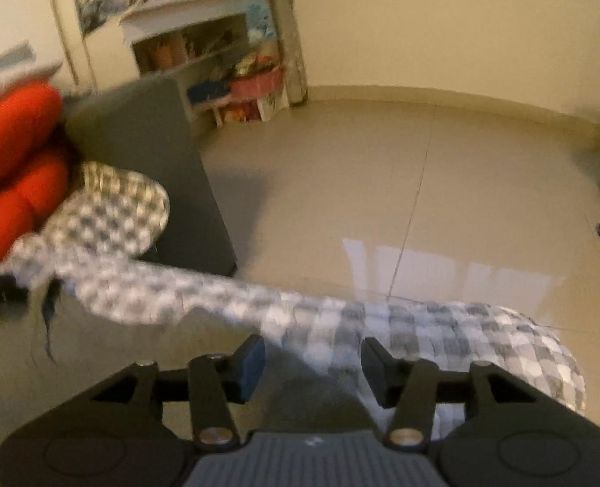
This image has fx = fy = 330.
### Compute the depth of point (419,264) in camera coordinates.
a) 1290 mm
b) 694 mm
b

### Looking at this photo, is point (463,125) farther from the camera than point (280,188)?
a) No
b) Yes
b

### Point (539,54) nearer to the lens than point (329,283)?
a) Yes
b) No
b

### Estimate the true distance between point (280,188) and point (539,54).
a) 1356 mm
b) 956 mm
a

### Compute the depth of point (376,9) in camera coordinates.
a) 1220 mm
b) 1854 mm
a

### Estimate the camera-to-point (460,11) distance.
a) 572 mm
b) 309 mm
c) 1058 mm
c

